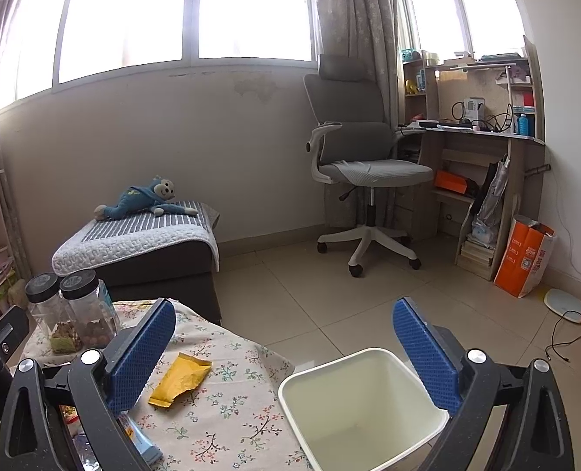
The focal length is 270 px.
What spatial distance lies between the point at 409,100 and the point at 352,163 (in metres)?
0.86

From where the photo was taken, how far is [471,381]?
58mm

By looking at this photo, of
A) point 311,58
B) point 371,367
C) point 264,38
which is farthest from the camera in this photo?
point 311,58

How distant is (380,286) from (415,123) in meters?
0.93

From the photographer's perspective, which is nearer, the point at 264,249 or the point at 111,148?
the point at 111,148

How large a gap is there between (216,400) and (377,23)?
187.0 cm

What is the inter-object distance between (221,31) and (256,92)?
1.411 ft

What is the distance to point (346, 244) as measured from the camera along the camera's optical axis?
1577 millimetres

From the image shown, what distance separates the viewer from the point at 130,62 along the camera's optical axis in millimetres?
982

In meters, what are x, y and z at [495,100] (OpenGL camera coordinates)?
(1.215, 0.777, -1.082)

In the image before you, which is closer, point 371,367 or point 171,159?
point 371,367

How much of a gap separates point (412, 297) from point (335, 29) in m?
1.52

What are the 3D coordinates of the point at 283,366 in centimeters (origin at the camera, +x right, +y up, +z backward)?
(-1.6, -30.6, -57.7)

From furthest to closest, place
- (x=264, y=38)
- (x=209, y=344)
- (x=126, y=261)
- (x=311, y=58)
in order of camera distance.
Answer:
1. (x=311, y=58)
2. (x=264, y=38)
3. (x=126, y=261)
4. (x=209, y=344)

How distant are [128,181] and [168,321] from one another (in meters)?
1.33

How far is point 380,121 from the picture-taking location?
4.595 feet

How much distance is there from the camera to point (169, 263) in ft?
2.44

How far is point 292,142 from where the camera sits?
1.45 meters

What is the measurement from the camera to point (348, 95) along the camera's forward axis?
1332mm

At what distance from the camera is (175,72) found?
1.08 meters

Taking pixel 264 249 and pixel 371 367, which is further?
pixel 264 249

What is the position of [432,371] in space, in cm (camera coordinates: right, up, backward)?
(5.1, -4.9, -7.7)

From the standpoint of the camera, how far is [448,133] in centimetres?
141.0
